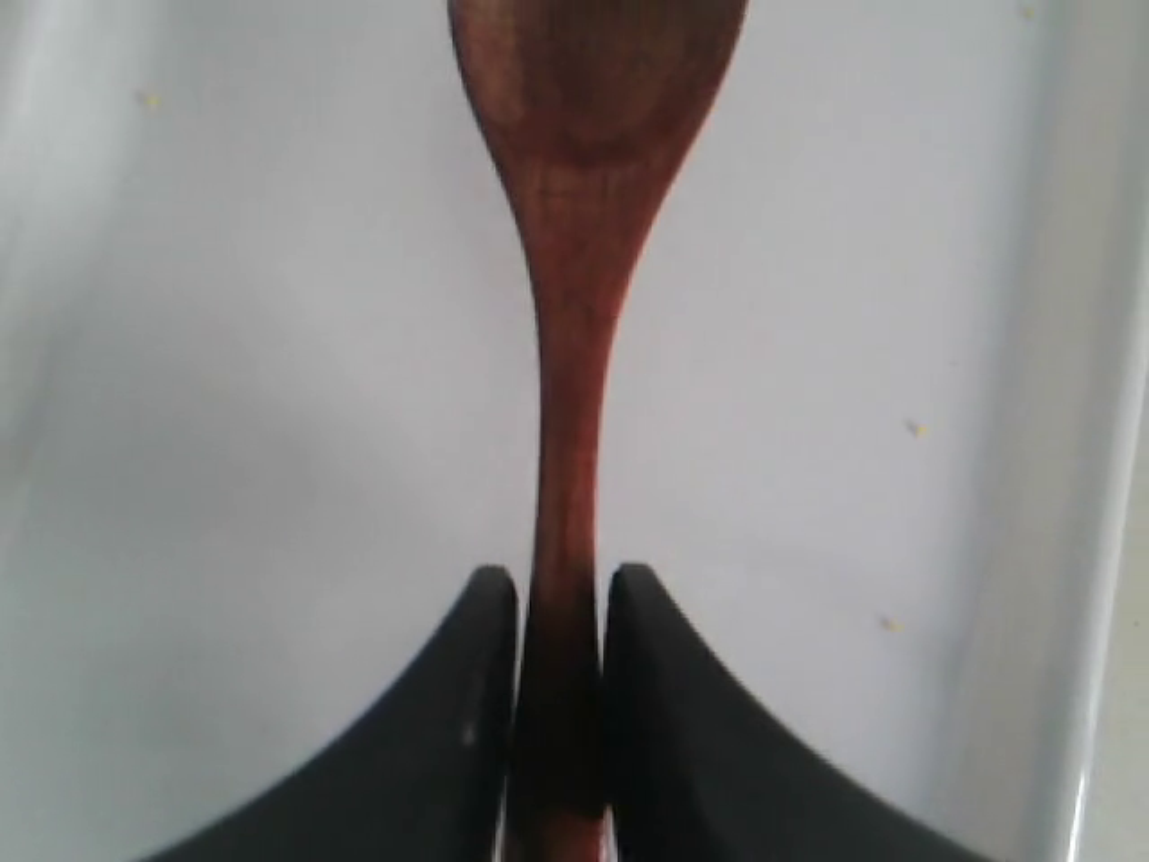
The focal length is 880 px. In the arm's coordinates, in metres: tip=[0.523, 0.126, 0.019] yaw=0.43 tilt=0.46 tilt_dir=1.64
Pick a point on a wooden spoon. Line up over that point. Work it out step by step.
Wooden spoon: pixel (593, 90)
Going straight down, the gripper lands at: (567, 630)
Gap right in the image ≈ -0.003 m
Gap up in the image ≈ 0.065 m
Image right, in the arm's axes = (cos(yaw), sin(yaw)) = (cos(0.43), sin(0.43)) = (0.909, 0.417)
Image up, in the arm's axes = (-sin(yaw), cos(yaw)) = (-0.417, 0.909)
Move = gap right × image right + gap up × image up = -0.003 × (0.909, 0.417) + 0.065 × (-0.417, 0.909) = (-0.030, 0.058) m
Target = tip + move = (0.523, 0.126) + (-0.030, 0.058) = (0.493, 0.184) m
Distance to move = √((-0.030)² + 0.058²) = 0.065 m
Lined up before moving (within 0.02 m)? 0.065 ≥ 0.02, so no
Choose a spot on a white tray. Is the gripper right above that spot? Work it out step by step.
White tray: pixel (270, 408)
Going straight down, the gripper lands at: (567, 630)
Gap right in the image ≈ -0.043 m
Gap up in the image ≈ 0.031 m
Image right, in the arm's axes = (cos(yaw), sin(yaw)) = (cos(0.43), sin(0.43)) = (0.909, 0.417)
Image up, in the arm's axes = (-sin(yaw), cos(yaw)) = (-0.417, 0.909)
Move = gap right × image right + gap up × image up = -0.043 × (0.909, 0.417) + 0.031 × (-0.417, 0.909) = (-0.052, 0.010) m
Target = tip + move = (0.523, 0.126) + (-0.052, 0.010) = (0.471, 0.136) m
Distance to move = √((-0.052)² + 0.010²) = 0.053 m
Lined up (within 0.02 m)? 0.053 ≥ 0.02, so no
